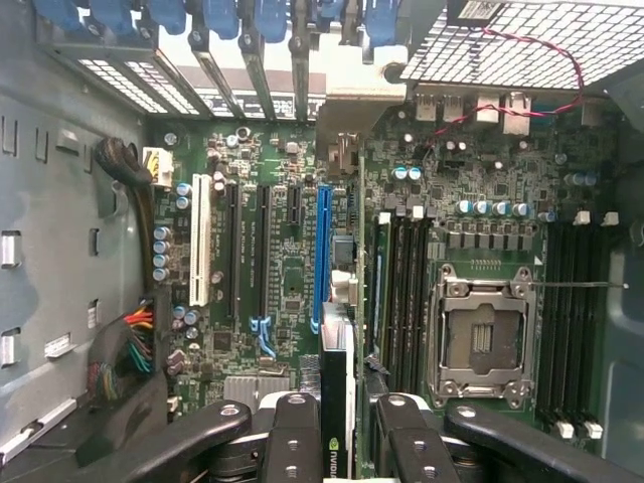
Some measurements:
Input: How far apart are pixel (281,103) and the empty processor socket near (478,337) in real space, point to point?
Output: 206 mm
Input: Compute the depth of the empty processor socket near (478,337) in camera coordinates.
Output: 279 mm
Input: Could you tell me how far apart the gpu near (337,386) and the green motherboard near (293,283) really are?
Output: 153 mm
